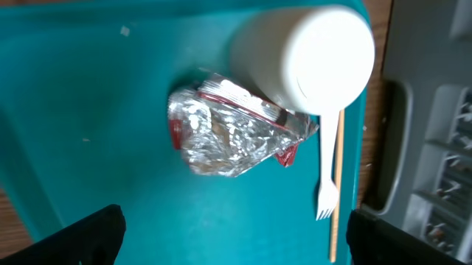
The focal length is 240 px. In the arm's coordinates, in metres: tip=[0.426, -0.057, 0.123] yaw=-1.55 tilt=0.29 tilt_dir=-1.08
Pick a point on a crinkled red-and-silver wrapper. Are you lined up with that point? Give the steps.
Crinkled red-and-silver wrapper: pixel (231, 129)
Where the gripper would land: (206, 144)
Error right in the image ≈ 0.018 m
Error up in the image ≈ 0.011 m
Image right, in the arm's axes = (cos(yaw), sin(yaw)) = (cos(-1.55), sin(-1.55)) = (0.021, -1.000)
Image up, in the arm's axes = (-sin(yaw), cos(yaw)) = (1.000, 0.021)
Move = error right · image right + error up · image up = 0.018 · (0.021, -1.000) + 0.011 · (1.000, 0.021) = (0.011, -0.018) m
Goal = tip + move = (0.426, -0.057) + (0.011, -0.018) = (0.437, -0.075) m
Distance to move = √(0.011² + (-0.018)²) = 0.021 m
Lined up (within 0.02 m)? 0.021 ≥ 0.02, so no
